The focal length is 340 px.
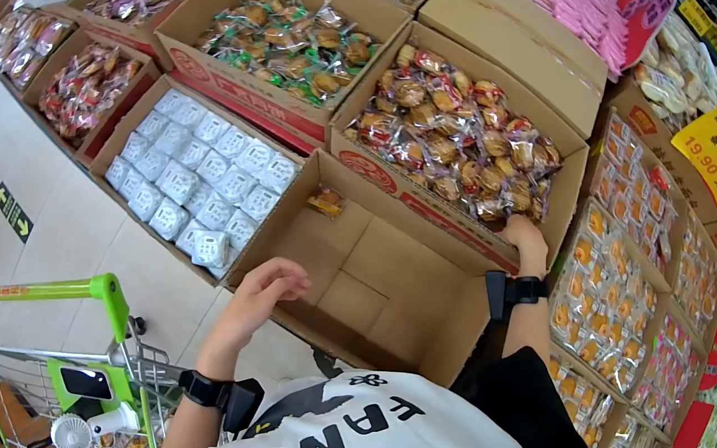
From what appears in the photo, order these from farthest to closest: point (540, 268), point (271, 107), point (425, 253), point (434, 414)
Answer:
1. point (425, 253)
2. point (271, 107)
3. point (540, 268)
4. point (434, 414)

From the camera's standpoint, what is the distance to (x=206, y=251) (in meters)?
0.546

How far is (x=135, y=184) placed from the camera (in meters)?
0.583

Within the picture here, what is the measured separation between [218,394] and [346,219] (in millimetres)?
423

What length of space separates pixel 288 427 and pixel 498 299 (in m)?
0.327

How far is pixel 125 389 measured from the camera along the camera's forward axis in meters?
0.517

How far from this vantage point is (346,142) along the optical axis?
0.476 meters

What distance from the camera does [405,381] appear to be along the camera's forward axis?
0.313m

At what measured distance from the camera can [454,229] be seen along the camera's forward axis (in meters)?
0.526

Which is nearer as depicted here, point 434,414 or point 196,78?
point 434,414

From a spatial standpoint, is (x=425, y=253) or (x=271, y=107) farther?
(x=425, y=253)

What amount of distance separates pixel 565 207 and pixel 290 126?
49.9cm

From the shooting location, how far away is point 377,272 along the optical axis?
66.6cm

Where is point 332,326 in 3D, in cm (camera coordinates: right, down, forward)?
(-4.6, 19.1, 61.9)

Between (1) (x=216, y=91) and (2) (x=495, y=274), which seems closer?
(2) (x=495, y=274)

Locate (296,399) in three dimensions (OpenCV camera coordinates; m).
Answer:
(-0.066, 0.194, 0.339)

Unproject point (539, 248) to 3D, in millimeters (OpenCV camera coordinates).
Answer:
(245, 28, 415)

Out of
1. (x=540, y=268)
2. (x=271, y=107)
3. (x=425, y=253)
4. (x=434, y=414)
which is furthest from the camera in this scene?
(x=425, y=253)

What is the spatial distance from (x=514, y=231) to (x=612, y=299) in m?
0.378

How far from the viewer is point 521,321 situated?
1.317 feet

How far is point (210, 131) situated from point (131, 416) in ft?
1.989

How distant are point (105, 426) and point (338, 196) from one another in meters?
0.677

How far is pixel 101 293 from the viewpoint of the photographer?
33.1cm
